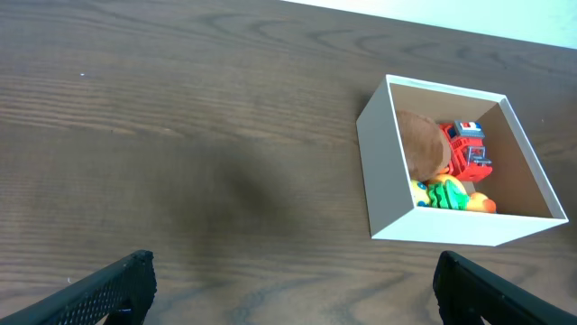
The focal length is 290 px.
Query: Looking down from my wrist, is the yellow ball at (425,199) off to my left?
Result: nope
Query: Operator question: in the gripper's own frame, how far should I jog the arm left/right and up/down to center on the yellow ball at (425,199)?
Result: 6.6 inches to the right and 5.1 inches down
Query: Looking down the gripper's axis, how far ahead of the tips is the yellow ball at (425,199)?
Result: 9.2 inches
